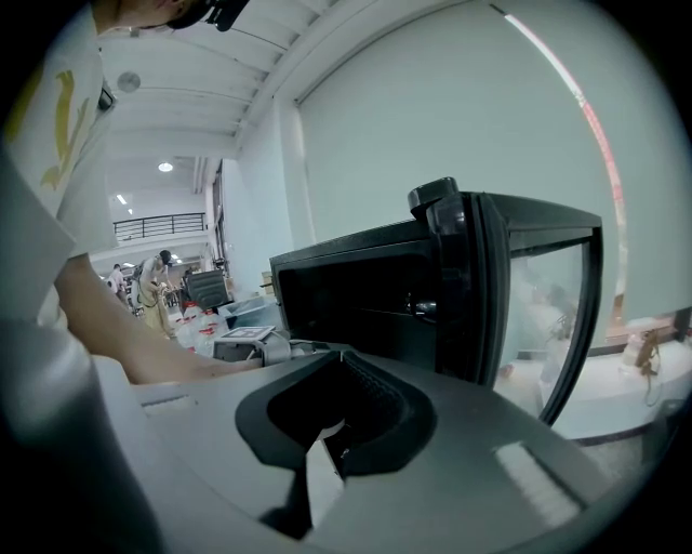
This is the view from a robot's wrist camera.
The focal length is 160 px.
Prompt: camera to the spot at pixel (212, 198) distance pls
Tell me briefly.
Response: In camera coordinates, the spot at pixel (212, 198) has a depth of 313.8cm.

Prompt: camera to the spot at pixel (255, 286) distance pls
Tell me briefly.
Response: In camera coordinates, the spot at pixel (255, 286) has a depth of 166.9cm.

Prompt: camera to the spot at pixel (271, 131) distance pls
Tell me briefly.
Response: In camera coordinates, the spot at pixel (271, 131) has a depth of 103.2cm.

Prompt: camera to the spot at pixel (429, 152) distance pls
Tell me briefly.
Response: In camera coordinates, the spot at pixel (429, 152) has a depth of 59.4cm.

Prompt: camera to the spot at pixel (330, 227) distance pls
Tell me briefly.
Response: In camera coordinates, the spot at pixel (330, 227) has a depth of 106.6cm.

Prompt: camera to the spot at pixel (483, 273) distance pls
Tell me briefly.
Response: In camera coordinates, the spot at pixel (483, 273) has a depth of 6.5cm.

